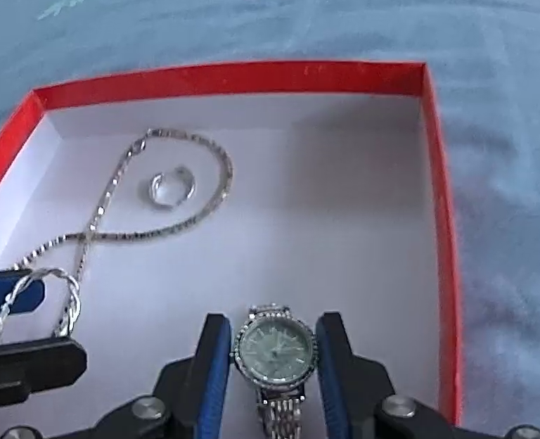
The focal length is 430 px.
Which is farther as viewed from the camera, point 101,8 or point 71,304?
point 101,8

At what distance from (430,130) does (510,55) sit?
0.130 m

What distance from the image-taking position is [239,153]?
0.654 feet

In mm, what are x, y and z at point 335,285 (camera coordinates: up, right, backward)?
(-23, 23, -152)

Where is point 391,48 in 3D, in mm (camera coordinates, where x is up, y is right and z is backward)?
(99, 70, -230)

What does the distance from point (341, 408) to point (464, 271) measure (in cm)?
8.6

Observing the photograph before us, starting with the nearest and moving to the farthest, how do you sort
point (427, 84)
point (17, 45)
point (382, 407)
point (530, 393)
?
1. point (382, 407)
2. point (530, 393)
3. point (427, 84)
4. point (17, 45)

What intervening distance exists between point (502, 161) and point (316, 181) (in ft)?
0.277

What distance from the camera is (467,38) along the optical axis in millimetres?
232

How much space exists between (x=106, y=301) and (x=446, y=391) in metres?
0.129

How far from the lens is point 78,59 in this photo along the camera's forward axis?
0.283m

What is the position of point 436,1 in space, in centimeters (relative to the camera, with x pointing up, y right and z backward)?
(15.7, 12.0, -26.7)

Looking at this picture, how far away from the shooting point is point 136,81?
0.630 feet

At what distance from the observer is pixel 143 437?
0.071 metres

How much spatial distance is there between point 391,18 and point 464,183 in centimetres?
14.4

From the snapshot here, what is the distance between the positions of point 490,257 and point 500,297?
1.7cm

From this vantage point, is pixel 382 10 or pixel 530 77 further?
pixel 382 10

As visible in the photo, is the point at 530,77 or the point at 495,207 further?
the point at 530,77

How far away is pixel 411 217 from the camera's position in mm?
162

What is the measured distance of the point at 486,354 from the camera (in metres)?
0.124

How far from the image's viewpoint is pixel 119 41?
28.9 centimetres

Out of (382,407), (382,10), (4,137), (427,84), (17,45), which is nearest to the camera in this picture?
(382,407)

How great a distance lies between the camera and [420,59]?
220mm
